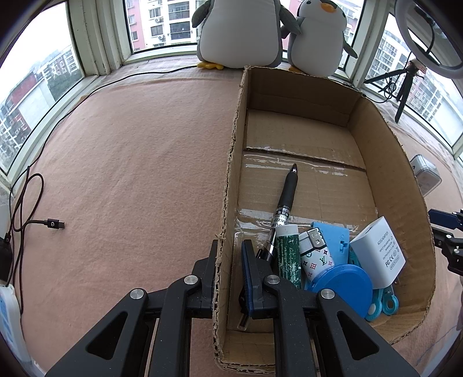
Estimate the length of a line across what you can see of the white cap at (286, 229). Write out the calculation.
Real size ~ 1.6 cm
Edges: (275, 231), (298, 228)
Size in pixels = sqrt((298 - 275)**2 + (231 - 228)**2) = 23 px
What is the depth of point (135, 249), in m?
0.129
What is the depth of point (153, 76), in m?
0.287
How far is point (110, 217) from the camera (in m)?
0.140
